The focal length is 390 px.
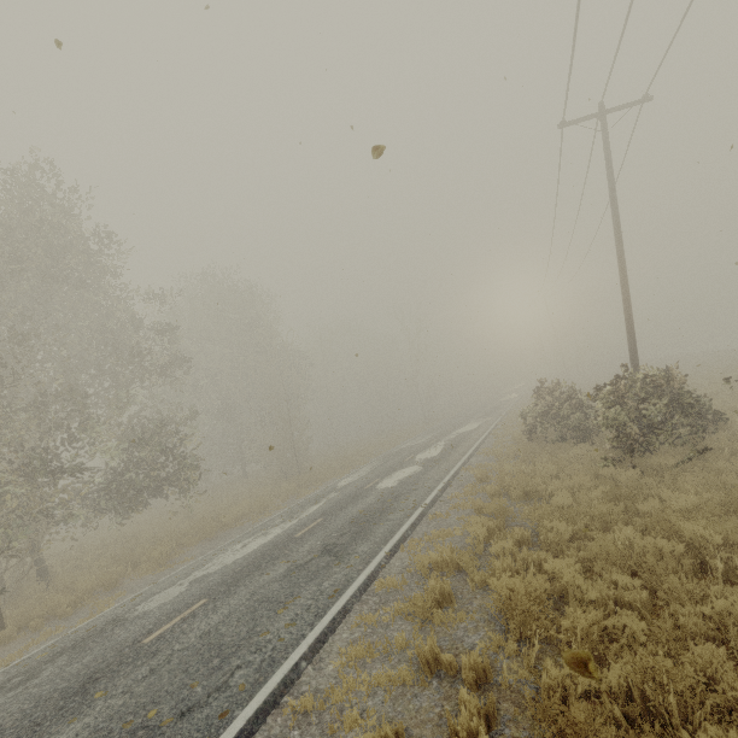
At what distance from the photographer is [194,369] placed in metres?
30.3

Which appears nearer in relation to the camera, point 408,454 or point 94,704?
point 94,704

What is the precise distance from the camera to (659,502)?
26.2ft

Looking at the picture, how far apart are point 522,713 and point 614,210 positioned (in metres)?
15.2

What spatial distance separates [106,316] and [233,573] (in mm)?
14190

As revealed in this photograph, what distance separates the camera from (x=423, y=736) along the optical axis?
4.19m

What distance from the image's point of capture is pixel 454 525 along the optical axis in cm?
1028

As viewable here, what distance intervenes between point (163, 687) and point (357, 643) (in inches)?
118

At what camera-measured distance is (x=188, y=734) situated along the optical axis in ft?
15.9

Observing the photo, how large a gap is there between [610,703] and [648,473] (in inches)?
273

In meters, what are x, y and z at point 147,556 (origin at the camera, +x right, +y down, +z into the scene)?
(-8.37, 7.11, 14.67)

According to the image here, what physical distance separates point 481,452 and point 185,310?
26.3 meters

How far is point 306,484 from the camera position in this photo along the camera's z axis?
23.0 meters

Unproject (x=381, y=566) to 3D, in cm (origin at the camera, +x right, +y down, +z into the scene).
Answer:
(28, 443, 864)

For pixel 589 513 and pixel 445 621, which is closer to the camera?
pixel 445 621

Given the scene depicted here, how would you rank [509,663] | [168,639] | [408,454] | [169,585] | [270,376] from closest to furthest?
[509,663] < [168,639] < [169,585] < [408,454] < [270,376]

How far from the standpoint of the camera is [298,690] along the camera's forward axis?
17.7 ft

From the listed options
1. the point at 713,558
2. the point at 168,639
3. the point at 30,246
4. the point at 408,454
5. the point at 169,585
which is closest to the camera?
the point at 713,558

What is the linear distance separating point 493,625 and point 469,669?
119cm

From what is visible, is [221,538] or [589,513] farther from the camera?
[221,538]

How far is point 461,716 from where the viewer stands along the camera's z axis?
12.8 ft

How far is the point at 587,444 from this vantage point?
45.1 ft
